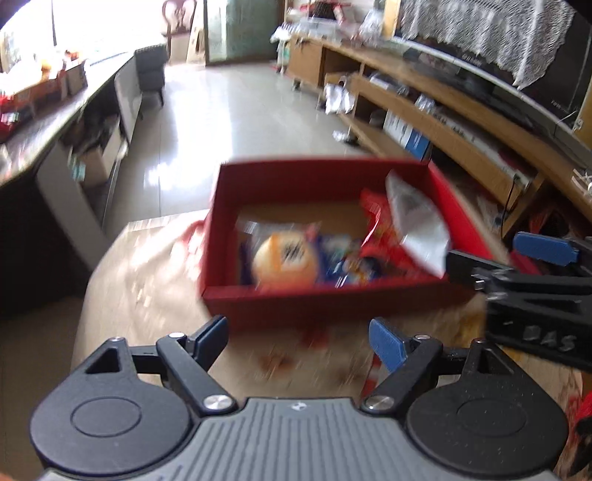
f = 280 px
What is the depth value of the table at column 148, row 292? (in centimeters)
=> approximately 26.1 cm
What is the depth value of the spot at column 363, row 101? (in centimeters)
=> approximately 87.6 cm
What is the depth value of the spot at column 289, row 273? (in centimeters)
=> approximately 22.8 cm
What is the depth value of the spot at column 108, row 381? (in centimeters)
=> approximately 5.7 cm
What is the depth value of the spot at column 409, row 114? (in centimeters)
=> approximately 63.3 cm
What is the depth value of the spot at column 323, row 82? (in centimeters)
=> approximately 114.7 cm
